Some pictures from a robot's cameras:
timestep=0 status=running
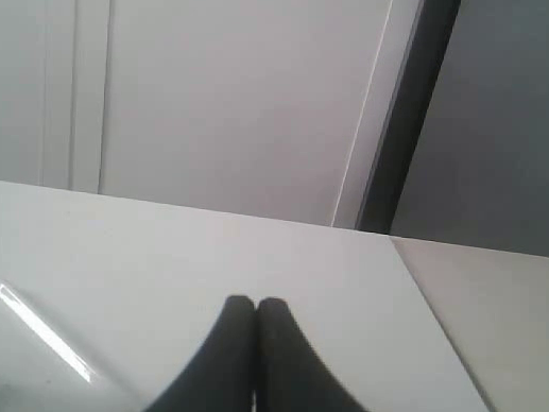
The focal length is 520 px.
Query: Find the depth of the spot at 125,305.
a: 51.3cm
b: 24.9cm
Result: a
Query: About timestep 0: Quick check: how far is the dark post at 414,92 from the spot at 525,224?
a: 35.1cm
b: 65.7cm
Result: a
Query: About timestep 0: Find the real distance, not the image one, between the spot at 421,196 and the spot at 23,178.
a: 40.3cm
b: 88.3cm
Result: b
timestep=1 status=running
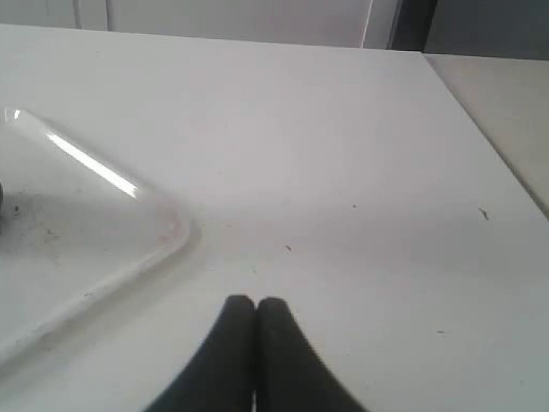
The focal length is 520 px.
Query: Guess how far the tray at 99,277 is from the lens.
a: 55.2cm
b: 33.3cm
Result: b
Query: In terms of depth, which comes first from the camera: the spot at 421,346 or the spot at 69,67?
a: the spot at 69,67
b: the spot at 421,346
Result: b
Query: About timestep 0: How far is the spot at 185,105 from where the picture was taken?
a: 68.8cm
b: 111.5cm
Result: b
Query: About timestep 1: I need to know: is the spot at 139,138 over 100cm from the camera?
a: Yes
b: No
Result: b
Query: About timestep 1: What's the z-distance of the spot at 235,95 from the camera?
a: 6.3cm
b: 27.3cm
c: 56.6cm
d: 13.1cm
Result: c
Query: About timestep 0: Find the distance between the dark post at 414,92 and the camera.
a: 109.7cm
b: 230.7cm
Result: a
